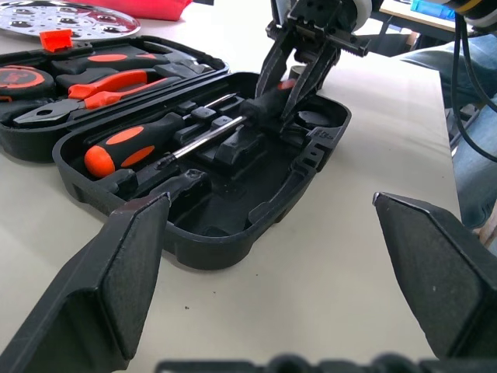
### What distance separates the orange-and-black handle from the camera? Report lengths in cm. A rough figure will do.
Approx. 20 cm.

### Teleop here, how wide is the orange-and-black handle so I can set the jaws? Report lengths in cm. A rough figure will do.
Approx. 2 cm.

